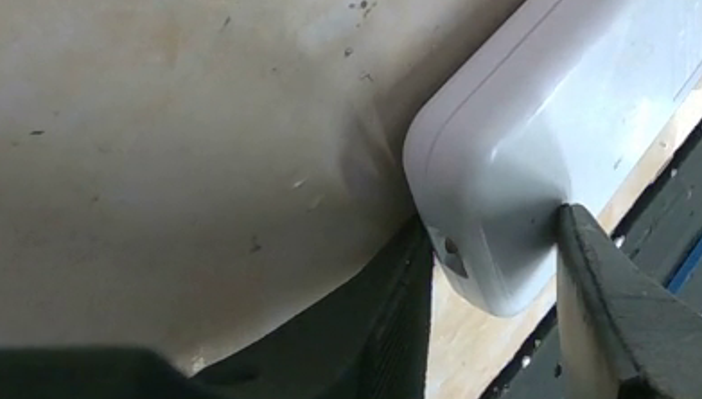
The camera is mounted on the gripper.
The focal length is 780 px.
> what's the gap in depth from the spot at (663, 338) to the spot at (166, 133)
2.1 cm
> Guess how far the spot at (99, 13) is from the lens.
9.0 cm
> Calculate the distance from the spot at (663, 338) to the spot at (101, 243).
6.9 cm
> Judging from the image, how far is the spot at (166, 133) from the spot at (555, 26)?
6.6 cm
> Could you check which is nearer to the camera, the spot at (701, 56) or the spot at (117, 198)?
the spot at (117, 198)
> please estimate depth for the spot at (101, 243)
10.5 cm
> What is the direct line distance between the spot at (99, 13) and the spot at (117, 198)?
2.4 cm
